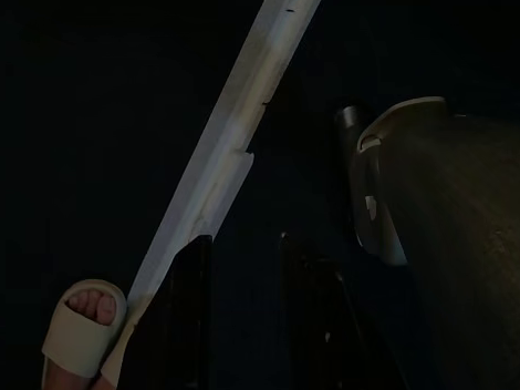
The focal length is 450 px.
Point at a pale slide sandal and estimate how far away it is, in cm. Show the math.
Pixel: (83, 331)
Opposite edges: (51, 322), (105, 349)
Span in pixels = sqrt((105 - 51)^2 + (349 - 322)^2) = 60 px
True span ≈ 9.5 cm
Distance = focal length * true span / span in pixels = 450 * 9.5 / 60 = 71.2 cm
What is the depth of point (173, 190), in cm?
64.2
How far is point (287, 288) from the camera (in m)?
0.096
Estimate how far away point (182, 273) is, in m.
0.087
